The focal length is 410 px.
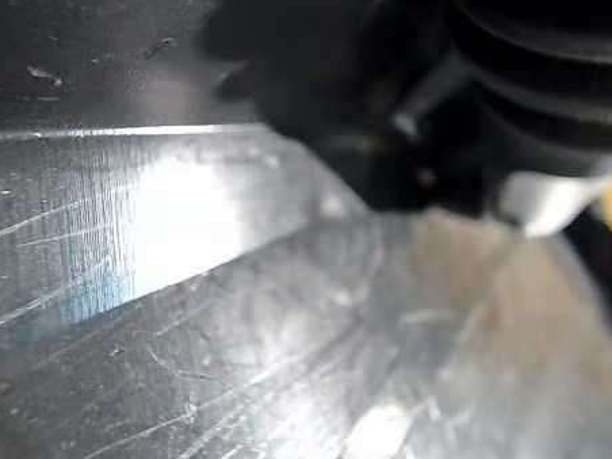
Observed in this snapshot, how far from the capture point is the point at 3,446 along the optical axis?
6.0 cm

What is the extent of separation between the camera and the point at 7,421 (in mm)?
61

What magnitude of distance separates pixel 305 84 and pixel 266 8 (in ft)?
0.085

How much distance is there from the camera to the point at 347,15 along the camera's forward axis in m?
0.069

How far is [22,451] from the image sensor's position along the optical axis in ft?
0.200

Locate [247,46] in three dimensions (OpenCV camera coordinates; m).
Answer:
(-0.011, -0.033, 0.071)

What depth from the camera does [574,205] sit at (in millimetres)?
82

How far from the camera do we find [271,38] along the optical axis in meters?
0.071

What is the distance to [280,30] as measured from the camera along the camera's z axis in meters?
0.070

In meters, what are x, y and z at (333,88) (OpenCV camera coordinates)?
(0.007, -0.035, 0.100)

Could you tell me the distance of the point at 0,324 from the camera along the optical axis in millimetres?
63

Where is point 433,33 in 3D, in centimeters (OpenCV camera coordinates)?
(2.3, -3.6, 7.6)

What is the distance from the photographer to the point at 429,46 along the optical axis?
80 millimetres
